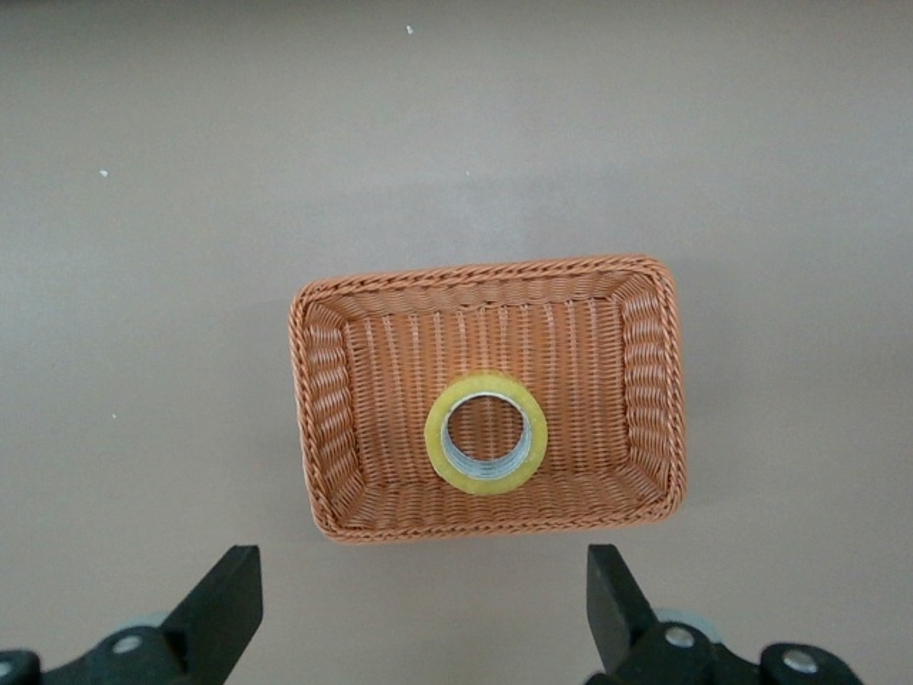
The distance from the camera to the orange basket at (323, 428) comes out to 0.50 meters.
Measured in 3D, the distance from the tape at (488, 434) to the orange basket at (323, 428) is 0.16 meters.
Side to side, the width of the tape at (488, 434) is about 0.11 meters.
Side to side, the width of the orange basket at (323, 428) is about 0.33 meters.
